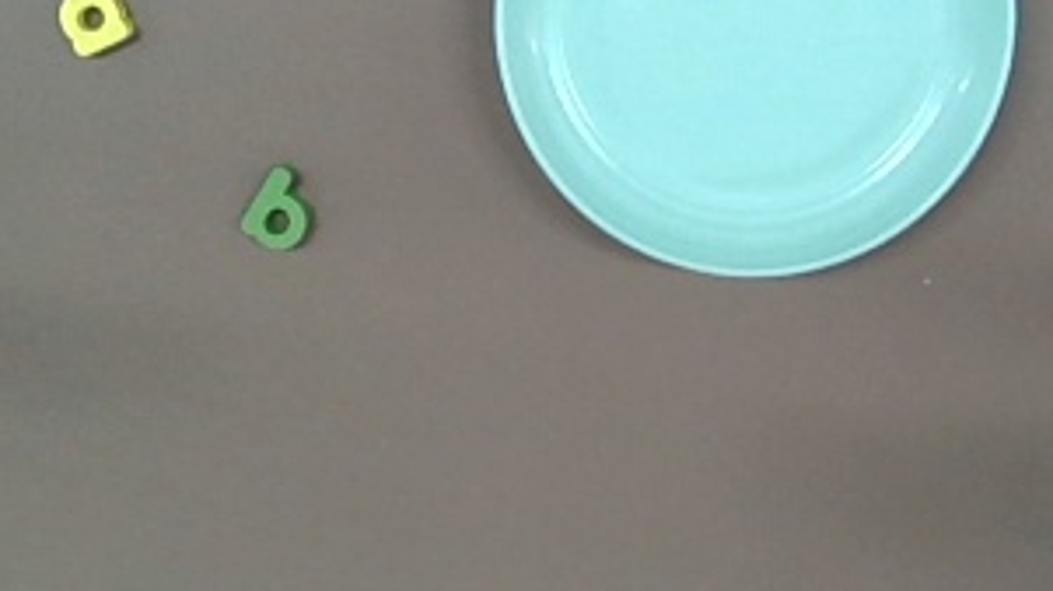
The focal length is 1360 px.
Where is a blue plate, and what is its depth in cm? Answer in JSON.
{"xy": [757, 12], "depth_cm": 53.6}
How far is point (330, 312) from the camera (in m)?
0.57
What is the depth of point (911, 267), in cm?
55.9
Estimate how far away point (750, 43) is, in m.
0.54
